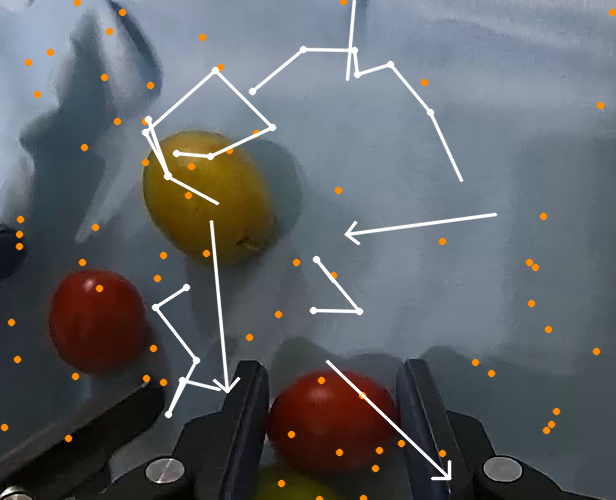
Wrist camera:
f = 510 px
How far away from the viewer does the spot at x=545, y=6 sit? Roughly 127 millimetres.
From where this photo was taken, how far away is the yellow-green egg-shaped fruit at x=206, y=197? Estimated at 133 millimetres.
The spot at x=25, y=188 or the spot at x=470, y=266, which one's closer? The nearer one is the spot at x=470, y=266.
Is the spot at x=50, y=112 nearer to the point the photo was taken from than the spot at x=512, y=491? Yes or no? no
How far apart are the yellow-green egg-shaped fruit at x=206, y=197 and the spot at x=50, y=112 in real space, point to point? Roughly 83 millimetres.
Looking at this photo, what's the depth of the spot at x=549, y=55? That's 132 millimetres.
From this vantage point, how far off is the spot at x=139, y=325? Estimated at 147 millimetres.
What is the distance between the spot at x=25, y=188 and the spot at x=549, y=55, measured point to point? 178 millimetres or so.
